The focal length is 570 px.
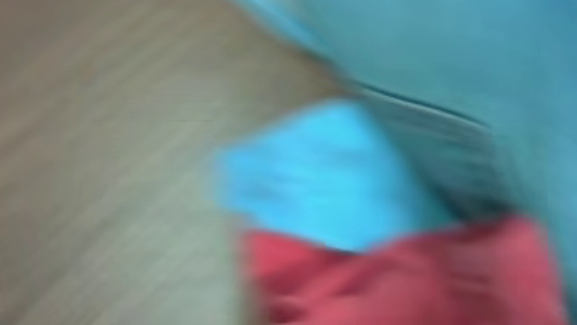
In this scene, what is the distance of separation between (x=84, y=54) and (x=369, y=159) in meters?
0.133

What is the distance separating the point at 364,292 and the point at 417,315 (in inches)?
0.97

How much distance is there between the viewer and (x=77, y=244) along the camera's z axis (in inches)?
9.64

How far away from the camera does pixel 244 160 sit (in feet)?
0.793

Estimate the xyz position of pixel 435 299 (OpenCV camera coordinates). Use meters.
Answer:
(0.062, 0.058, 0.235)

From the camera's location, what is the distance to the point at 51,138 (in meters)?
0.250

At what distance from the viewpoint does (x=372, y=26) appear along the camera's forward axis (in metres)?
0.247

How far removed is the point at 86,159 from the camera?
0.816 ft

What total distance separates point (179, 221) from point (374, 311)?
0.300 ft

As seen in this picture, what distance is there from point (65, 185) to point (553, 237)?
21.2cm

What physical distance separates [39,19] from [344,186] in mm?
154

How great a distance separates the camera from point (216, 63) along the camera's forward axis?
0.252m

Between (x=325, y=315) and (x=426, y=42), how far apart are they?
0.126 meters

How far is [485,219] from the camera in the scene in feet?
0.778

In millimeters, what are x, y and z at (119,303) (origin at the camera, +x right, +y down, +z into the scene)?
(-71, 60, 242)

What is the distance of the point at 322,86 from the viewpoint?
0.819 feet

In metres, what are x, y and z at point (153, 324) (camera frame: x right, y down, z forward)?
(-0.057, 0.069, 0.240)

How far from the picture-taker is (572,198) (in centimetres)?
24.0
